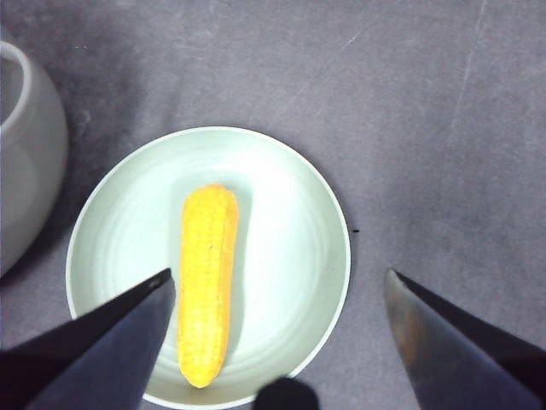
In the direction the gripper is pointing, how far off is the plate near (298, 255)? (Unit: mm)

The plate near (298, 255): 147 mm.

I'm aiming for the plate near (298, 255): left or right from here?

Right for the plate near (298, 255).

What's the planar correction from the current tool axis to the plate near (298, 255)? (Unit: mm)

Go 15 mm right and 72 mm down.

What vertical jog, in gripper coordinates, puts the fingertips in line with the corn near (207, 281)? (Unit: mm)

Shift 67 mm down.

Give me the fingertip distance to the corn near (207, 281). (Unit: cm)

approx 13.2 cm

